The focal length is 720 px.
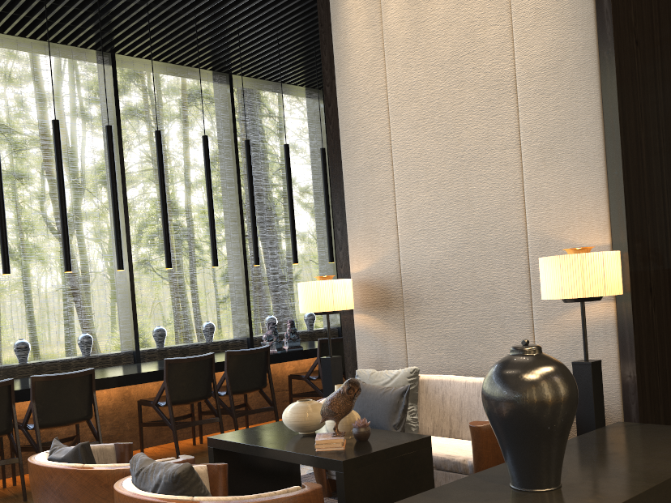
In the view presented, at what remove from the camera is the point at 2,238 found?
5.55 meters

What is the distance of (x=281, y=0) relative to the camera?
677 cm

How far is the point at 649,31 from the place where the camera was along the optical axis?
4.00 metres

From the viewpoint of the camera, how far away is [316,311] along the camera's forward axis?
187 inches

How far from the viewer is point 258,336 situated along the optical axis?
341 inches

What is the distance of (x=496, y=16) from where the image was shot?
4232mm

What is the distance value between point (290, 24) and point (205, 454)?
427 centimetres

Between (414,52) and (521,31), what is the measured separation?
77 cm

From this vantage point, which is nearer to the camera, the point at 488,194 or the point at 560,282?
the point at 560,282

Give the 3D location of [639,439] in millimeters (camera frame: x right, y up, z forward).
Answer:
(1256, -777, 2950)

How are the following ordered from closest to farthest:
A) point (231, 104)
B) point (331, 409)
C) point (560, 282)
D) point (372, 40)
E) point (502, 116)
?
point (331, 409), point (560, 282), point (502, 116), point (372, 40), point (231, 104)

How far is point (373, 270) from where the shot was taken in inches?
195

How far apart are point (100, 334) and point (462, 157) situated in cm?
1825

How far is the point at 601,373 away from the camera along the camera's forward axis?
3.53 metres

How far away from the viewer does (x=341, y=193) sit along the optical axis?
17.0ft

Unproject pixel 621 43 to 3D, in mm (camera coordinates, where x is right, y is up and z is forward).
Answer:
(1437, 1039, 3763)

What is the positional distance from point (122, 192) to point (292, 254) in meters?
1.91

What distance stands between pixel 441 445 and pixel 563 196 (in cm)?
149

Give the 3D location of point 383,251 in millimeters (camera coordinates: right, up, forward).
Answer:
(325, -3, 4884)

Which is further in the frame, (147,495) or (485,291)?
(485,291)

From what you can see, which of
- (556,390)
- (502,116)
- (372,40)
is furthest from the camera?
(372,40)

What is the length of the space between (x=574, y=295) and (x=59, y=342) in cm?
532

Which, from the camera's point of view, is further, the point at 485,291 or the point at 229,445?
the point at 485,291
